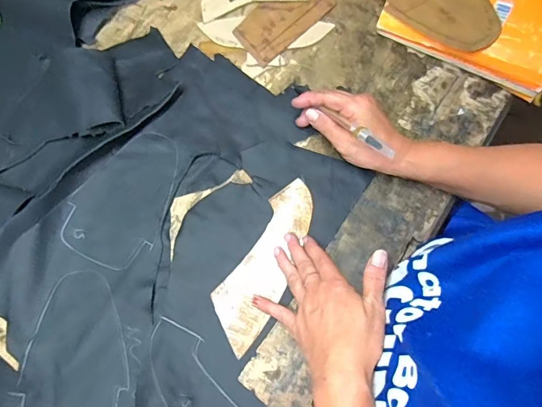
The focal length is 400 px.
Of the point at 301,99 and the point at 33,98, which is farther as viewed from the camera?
the point at 33,98

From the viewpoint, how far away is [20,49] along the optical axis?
48.4 centimetres

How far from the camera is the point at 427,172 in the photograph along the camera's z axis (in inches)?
16.05

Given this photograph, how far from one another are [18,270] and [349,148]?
0.367 meters

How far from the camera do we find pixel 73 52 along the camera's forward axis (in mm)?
470

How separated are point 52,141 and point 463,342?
45.8 cm

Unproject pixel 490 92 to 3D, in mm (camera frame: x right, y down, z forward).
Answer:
(261, -131, 482)

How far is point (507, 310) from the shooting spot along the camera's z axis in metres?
0.245

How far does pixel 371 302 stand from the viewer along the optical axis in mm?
349

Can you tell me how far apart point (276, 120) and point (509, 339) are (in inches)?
12.78

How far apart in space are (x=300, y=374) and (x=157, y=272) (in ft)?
0.581

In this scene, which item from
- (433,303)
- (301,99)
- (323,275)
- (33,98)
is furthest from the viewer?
(33,98)

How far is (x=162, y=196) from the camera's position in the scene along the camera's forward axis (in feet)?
1.474

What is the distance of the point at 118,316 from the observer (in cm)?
41.2

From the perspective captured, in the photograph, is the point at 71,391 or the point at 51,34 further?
the point at 51,34

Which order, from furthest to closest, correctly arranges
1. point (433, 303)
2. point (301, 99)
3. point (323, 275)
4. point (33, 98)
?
point (33, 98) > point (301, 99) > point (323, 275) > point (433, 303)

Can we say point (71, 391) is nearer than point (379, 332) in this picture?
No

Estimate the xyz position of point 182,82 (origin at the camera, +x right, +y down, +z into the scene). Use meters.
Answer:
(-0.108, -0.148, 0.491)

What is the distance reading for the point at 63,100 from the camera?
0.471m

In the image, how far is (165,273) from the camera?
0.422 meters

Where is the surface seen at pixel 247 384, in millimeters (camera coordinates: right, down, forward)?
(-22, 174, 388)

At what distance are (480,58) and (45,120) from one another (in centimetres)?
50.9

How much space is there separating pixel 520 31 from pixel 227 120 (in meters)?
0.339
